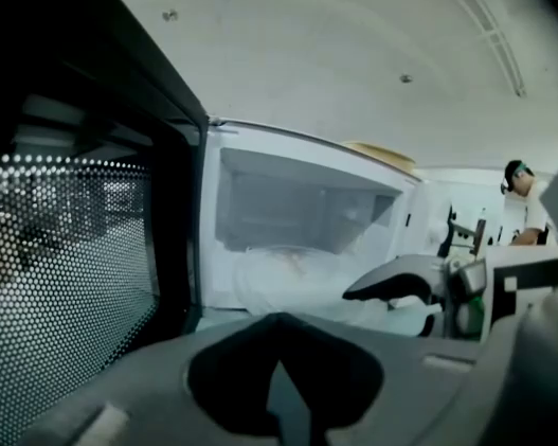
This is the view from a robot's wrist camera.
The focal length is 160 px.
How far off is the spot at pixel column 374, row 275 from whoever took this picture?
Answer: 15.3 centimeters
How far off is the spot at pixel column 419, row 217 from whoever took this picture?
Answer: 23.4 centimeters
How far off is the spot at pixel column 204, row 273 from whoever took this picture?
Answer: 18.8 centimeters
